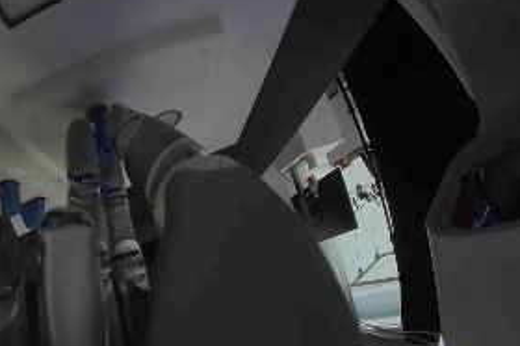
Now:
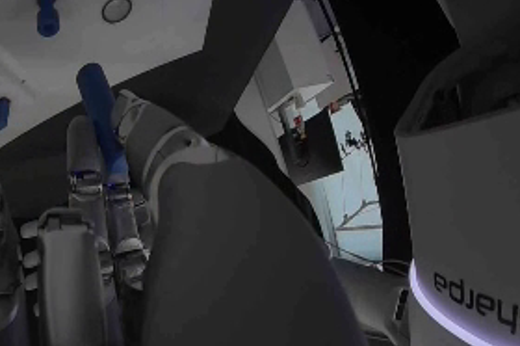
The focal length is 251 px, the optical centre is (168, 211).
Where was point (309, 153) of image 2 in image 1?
[322, 212]
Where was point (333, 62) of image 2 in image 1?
[344, 122]
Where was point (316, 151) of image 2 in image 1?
[329, 209]
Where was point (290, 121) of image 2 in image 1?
[303, 181]
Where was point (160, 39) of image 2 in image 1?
[200, 141]
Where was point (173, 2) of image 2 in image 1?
[219, 110]
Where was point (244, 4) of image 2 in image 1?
[281, 103]
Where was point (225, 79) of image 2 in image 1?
[252, 163]
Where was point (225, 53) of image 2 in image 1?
[257, 143]
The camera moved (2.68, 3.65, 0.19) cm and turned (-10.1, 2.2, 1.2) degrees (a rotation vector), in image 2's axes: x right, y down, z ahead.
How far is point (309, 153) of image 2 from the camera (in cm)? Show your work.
Match in image 1: (322, 212)
Lens distortion: too large to triangulate
Depth by eye: about 160.6 cm
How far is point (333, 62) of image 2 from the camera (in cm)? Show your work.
Match in image 1: (344, 122)
Lens distortion: too large to triangulate
Depth by eye: about 227.1 cm
